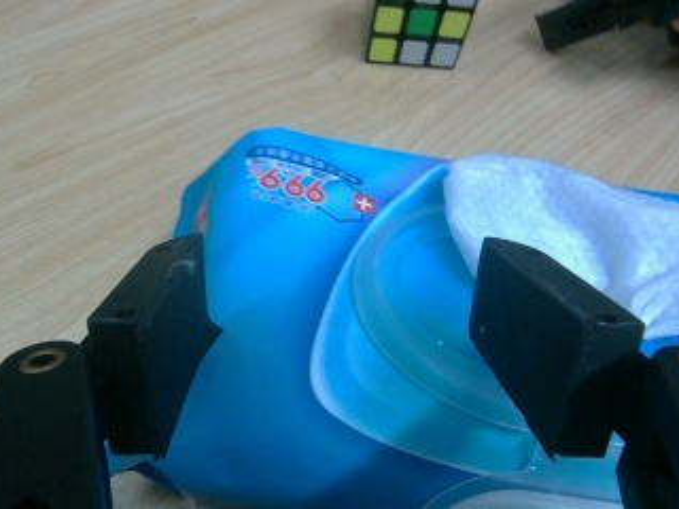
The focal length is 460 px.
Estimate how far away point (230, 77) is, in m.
0.27
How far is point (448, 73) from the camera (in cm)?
28.0
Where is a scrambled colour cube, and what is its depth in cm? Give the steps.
Position in the image: (419, 26)
Endpoints: (370, 33), (465, 33)
Span in pixels = 465 − 370 = 95 px
Real span ≈ 5.4 cm
Distance from the camera = focal length × real span / span in pixels = 460 × 5.4 / 95 = 26.1 cm
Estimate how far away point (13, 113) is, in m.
0.24
